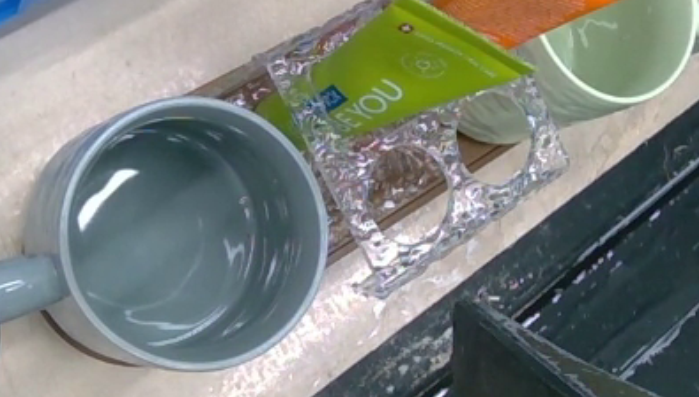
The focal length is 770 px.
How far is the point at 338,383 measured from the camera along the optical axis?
0.394 meters

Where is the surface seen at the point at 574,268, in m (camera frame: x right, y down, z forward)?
(0.128, 0.041, 0.462)

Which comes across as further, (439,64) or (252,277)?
(252,277)

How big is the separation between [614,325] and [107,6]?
1.095 ft

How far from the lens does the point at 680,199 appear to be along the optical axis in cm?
49.8

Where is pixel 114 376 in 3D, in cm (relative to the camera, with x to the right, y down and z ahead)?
(-10.8, 8.1, 33.8)

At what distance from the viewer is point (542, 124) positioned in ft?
1.039

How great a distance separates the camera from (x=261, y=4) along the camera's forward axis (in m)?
0.382

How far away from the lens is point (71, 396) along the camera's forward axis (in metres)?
0.329

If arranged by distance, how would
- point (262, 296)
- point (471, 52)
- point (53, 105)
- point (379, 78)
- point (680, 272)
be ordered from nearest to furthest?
1. point (471, 52)
2. point (379, 78)
3. point (262, 296)
4. point (53, 105)
5. point (680, 272)

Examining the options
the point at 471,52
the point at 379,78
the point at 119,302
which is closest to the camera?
the point at 471,52

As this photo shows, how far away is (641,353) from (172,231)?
297 millimetres

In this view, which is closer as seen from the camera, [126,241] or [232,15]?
[126,241]

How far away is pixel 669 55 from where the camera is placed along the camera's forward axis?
0.349 m

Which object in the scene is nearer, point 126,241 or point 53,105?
point 126,241

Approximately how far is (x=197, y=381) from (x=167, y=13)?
17.6 cm

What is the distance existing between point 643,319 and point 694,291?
44 mm

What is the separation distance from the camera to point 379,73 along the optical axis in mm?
245

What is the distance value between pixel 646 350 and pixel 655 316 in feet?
0.070

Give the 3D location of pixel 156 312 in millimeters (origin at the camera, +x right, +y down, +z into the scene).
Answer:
(-79, 46, 304)

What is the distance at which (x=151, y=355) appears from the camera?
237mm

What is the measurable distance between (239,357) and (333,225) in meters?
0.065

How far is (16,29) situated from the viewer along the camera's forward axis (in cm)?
32.8
